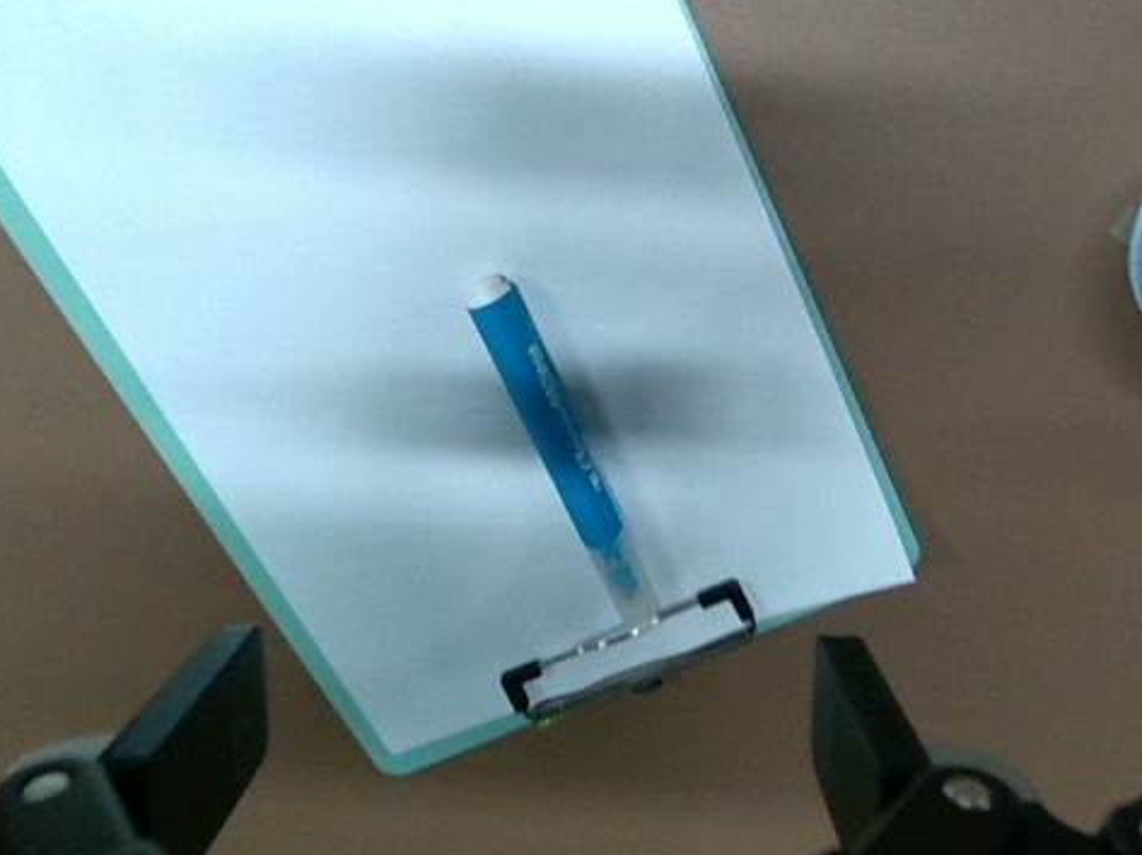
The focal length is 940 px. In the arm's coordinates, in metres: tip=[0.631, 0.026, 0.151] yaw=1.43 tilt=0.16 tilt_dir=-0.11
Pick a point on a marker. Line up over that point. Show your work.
Marker: at (549, 438)
Going straight down, the gripper lands at: (569, 371)
Error right in the picture ≈ -0.006 m
Error up in the picture ≈ -0.019 m
Picture right, in the arm's axes = (cos(yaw), sin(yaw)) = (cos(1.43), sin(1.43)) = (0.140, 0.990)
Picture up, in the arm's axes = (-sin(yaw), cos(yaw)) = (-0.990, 0.140)
Move = error right × picture right + error up × picture up = -0.006 × (0.140, 0.990) + (-0.019) × (-0.990, 0.140) = (0.018, -0.009) m
Goal = tip + move = (0.631, 0.026) + (0.018, -0.009) = (0.649, 0.017) m
Length of the move = √(0.018² + (-0.009)²) = 0.02012 m
Lined up before the move (within 0.02 m)? 0.02012 ≥ 0.02, so no
